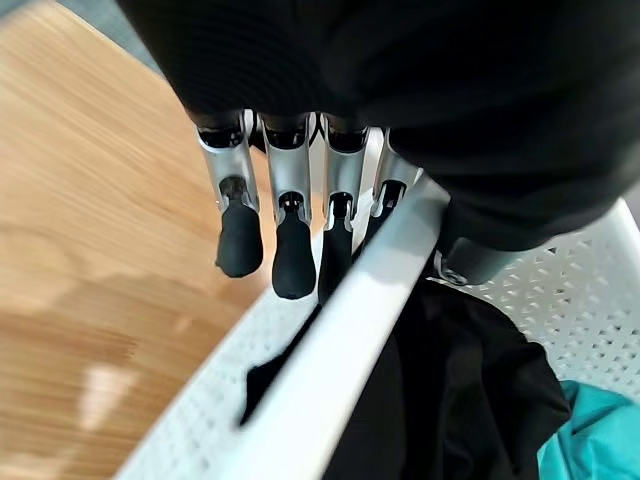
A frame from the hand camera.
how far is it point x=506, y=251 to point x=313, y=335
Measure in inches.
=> roughly 2.3 inches
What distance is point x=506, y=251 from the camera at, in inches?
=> roughly 3.3 inches
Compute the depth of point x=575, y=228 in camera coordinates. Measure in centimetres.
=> roughly 7.0 centimetres
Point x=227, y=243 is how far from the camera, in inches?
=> roughly 4.1 inches
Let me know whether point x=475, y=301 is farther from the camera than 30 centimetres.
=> no
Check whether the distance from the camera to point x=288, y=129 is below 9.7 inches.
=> yes
